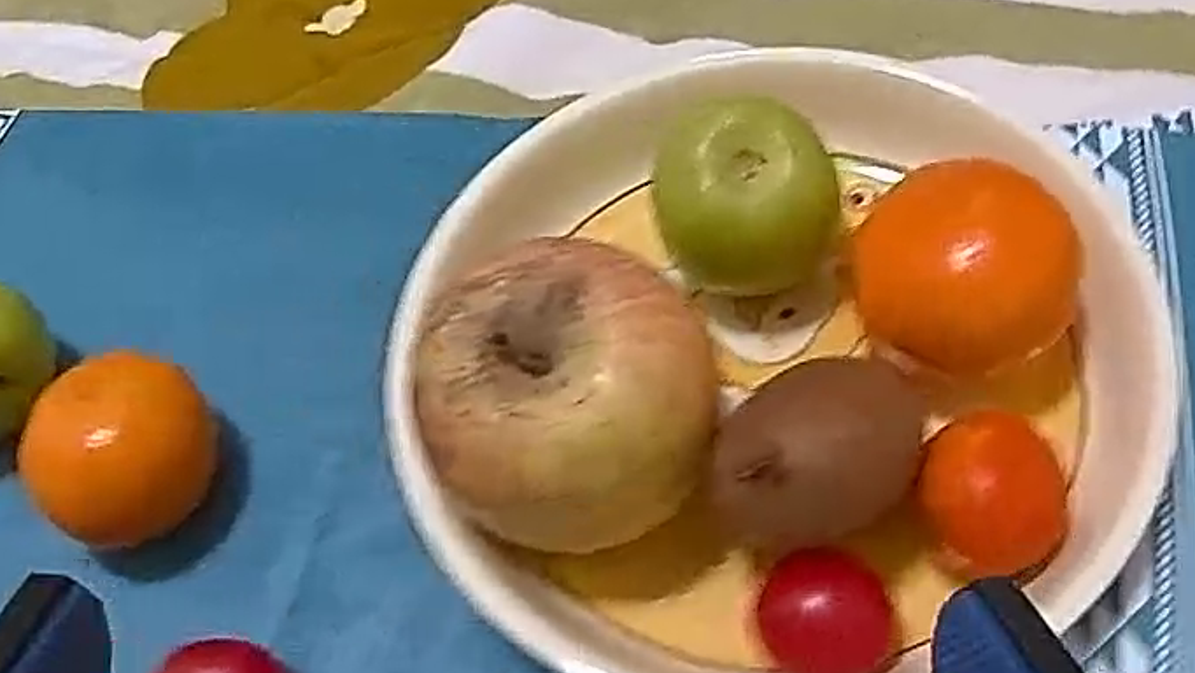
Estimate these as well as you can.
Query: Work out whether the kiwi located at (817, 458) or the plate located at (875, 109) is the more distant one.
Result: The plate
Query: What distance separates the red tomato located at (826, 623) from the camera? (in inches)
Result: 8.4 inches
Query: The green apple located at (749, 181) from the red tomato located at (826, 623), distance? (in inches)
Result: 4.4 inches
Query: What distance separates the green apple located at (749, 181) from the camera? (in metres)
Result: 0.266 metres
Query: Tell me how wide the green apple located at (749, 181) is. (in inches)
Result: 1.9 inches
